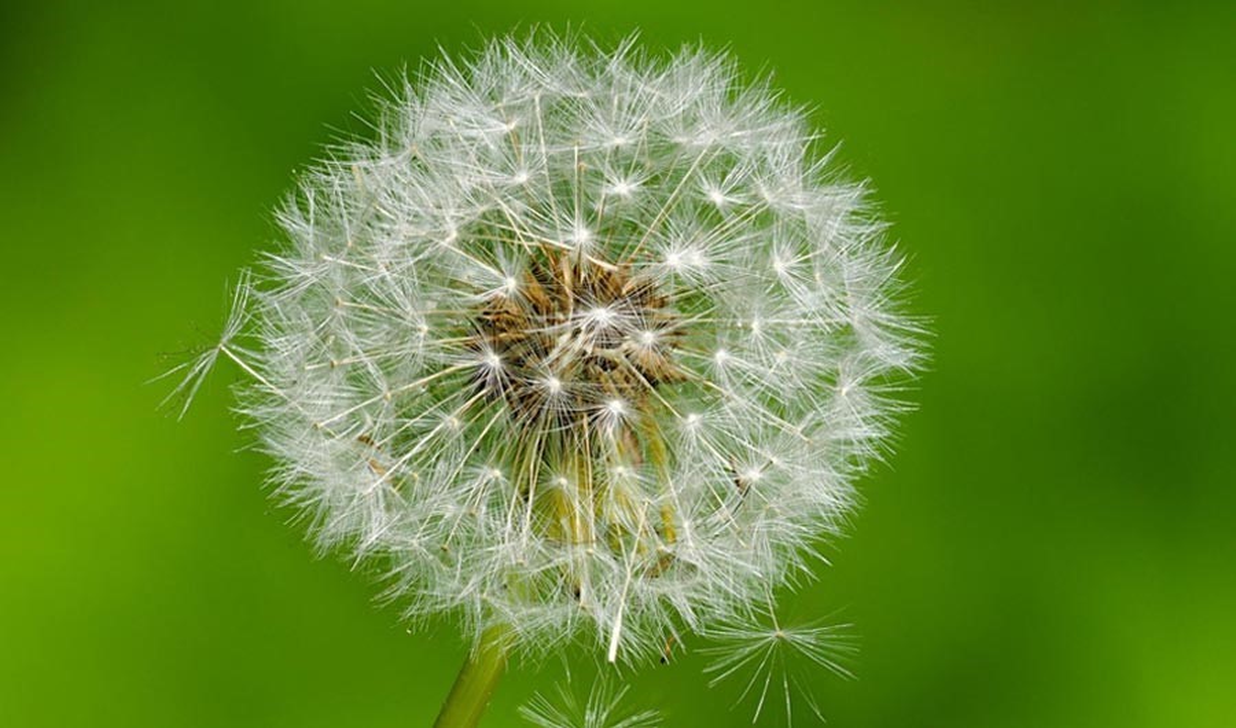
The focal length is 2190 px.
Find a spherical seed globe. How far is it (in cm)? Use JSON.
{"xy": [577, 342], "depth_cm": 12.7}
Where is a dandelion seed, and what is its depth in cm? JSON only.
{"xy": [777, 661], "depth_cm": 15.3}
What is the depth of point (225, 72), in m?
0.175
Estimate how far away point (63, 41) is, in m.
0.175
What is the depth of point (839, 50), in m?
0.180
